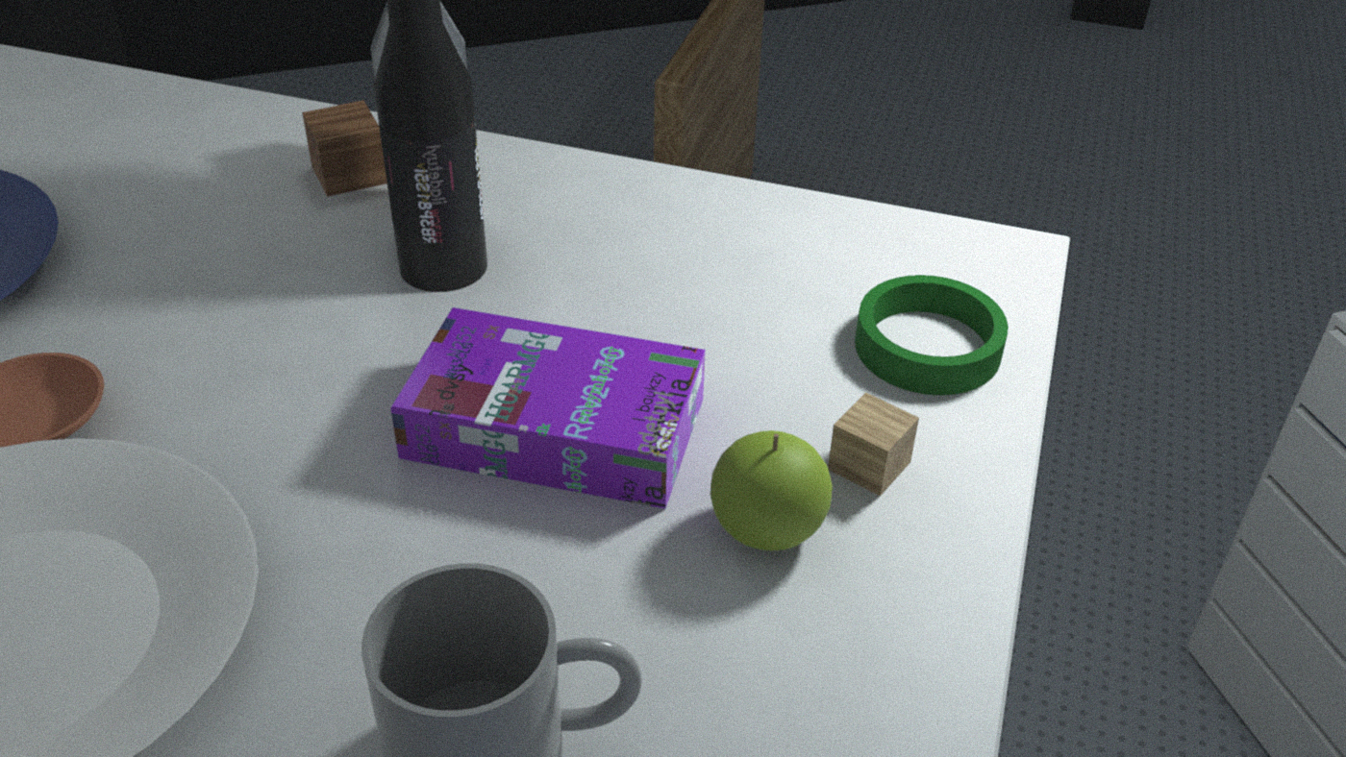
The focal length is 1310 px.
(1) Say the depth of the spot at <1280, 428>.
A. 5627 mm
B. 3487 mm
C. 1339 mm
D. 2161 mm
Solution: D
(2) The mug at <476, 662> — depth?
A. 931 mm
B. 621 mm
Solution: B
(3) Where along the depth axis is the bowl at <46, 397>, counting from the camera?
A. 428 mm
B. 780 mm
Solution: B
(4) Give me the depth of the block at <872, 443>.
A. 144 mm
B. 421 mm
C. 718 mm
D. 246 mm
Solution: C
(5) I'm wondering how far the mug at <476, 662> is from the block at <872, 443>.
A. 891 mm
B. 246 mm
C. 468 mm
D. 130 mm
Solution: B
